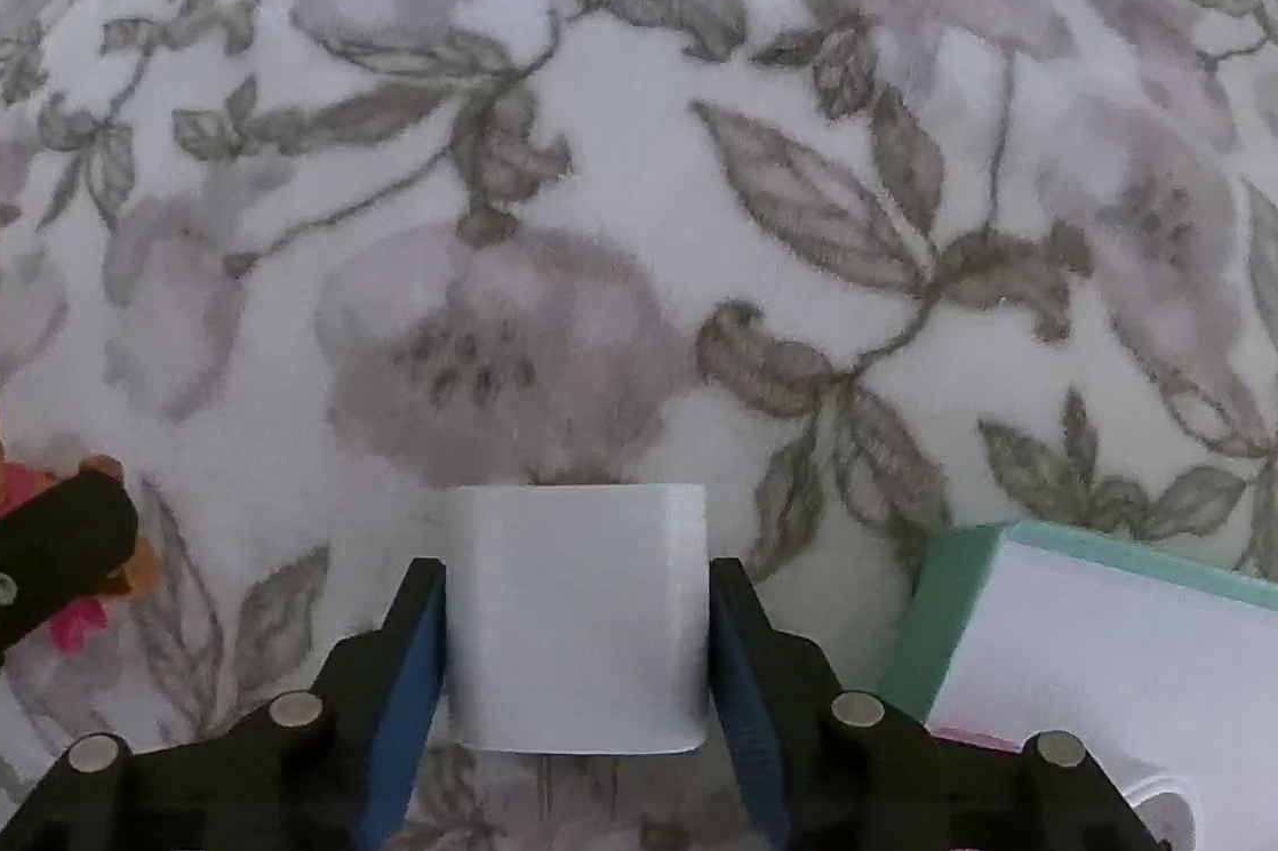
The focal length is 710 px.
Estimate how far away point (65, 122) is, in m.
0.172
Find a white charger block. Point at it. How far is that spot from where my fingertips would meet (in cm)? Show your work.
Where the fingertips would meet: pixel (574, 587), depth ≈ 12.9 cm
White charger block: pixel (577, 589), depth ≈ 10.4 cm
Ahead = object depth - fingertip depth = 10.4 - 12.9 = -2.5 cm
Right of the fingertips ≈ 0.0 cm
Down from the fingertips ≈ -0.7 cm
Total distance = √(ahead² + right² + down²) = √((-2.5)² + 0.0² + (-0.7)²) = 2.6 cm
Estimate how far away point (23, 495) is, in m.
0.116
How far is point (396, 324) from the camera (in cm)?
14.5
